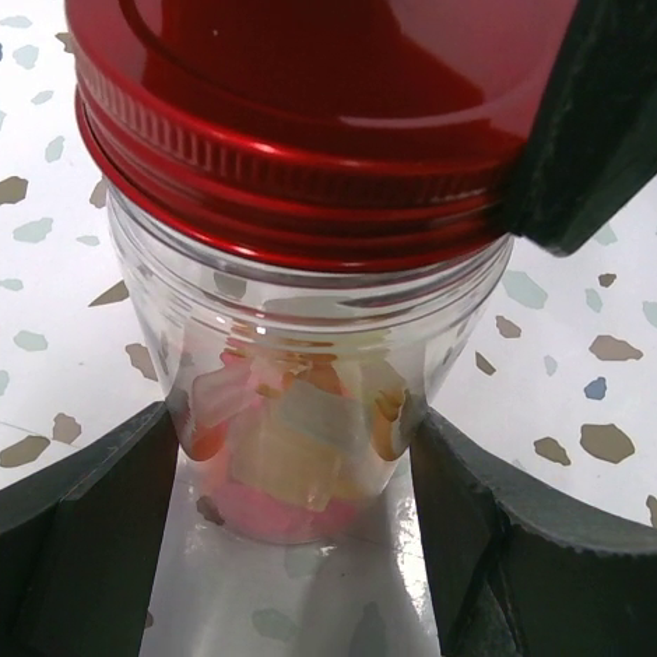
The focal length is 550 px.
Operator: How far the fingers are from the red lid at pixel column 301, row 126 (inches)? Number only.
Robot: 4.2
